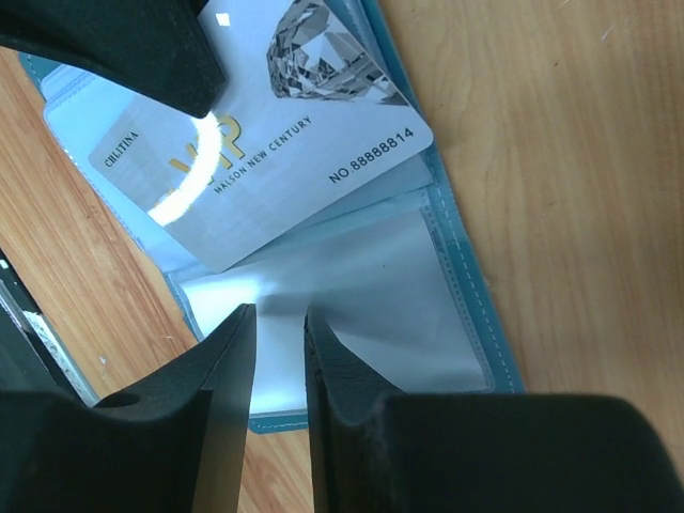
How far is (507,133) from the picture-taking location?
115mm

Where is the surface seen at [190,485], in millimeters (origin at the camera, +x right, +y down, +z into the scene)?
(-21, 32, 62)

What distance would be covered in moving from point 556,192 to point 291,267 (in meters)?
0.076

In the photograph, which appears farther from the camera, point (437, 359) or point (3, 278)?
point (3, 278)

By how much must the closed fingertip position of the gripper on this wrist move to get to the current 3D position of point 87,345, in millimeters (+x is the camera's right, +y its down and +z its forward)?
(-93, 21, 48)

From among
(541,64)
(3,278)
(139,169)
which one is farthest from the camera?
(3,278)

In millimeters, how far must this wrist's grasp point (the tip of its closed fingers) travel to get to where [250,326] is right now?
16

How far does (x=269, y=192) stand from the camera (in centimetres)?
12.5

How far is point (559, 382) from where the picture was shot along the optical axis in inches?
5.63

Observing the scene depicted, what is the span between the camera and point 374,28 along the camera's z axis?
0.352 ft

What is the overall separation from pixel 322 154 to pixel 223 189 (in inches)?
1.22

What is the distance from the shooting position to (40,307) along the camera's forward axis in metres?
0.193

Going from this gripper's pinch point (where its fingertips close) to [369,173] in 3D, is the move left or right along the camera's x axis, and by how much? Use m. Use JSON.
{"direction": "right", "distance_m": 0.028}

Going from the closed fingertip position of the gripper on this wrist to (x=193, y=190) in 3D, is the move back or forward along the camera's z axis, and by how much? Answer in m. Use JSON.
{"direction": "back", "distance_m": 0.019}

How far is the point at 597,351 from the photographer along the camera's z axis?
135 millimetres

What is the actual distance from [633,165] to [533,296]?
0.133 ft

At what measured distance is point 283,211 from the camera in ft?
0.418

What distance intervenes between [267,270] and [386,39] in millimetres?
76

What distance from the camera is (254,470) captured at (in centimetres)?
20.3

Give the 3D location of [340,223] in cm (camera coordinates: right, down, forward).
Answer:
(-0.1, -1.0, 13.6)

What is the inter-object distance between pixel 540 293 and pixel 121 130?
0.408 ft

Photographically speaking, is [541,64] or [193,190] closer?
[541,64]

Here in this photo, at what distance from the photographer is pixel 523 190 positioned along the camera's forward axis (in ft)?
0.396

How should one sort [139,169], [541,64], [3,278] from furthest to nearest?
1. [3,278]
2. [139,169]
3. [541,64]

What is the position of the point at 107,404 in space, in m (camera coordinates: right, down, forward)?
(-0.037, 0.023, 0.069)

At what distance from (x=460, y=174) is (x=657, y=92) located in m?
0.043
